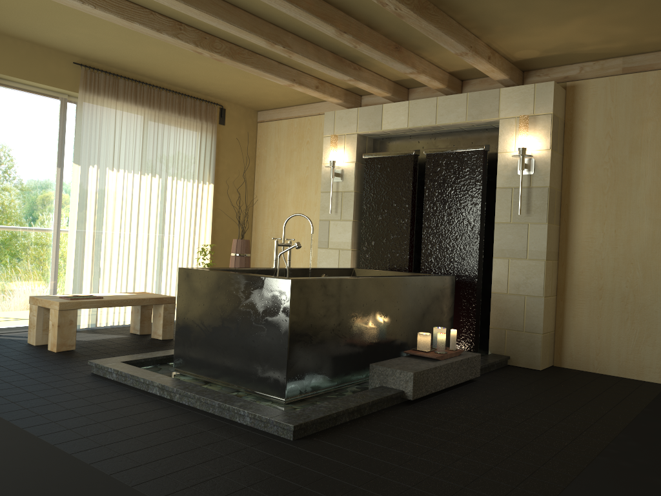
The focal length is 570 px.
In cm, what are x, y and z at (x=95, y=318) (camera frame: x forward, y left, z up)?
(574, 236, -80)

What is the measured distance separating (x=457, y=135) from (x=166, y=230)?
3305mm

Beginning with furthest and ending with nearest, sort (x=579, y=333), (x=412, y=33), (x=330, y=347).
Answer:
(x=579, y=333)
(x=412, y=33)
(x=330, y=347)

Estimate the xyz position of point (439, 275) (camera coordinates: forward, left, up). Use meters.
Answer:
(4.85, -0.93, -0.31)

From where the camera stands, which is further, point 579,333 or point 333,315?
point 579,333

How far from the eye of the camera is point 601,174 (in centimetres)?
485

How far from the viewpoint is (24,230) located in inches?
212

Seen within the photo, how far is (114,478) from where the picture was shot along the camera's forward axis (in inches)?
88.7

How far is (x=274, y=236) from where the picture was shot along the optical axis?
23.6 ft

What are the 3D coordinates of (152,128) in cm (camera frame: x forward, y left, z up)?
(620, 193, 120)

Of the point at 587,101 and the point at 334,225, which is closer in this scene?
the point at 587,101

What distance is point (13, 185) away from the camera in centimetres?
529

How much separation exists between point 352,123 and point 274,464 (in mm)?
4269

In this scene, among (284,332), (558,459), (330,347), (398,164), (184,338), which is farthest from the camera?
(398,164)

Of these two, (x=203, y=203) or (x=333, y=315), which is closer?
(x=333, y=315)

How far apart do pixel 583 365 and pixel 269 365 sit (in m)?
2.93

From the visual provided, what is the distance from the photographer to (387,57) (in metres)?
4.66

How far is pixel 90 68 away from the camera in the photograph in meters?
5.62

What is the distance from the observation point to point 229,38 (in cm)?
483

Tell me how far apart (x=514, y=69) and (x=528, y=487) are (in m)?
3.85

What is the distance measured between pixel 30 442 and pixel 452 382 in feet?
8.45

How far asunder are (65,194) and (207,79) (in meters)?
1.88

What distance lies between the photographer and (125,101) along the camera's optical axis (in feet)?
19.5
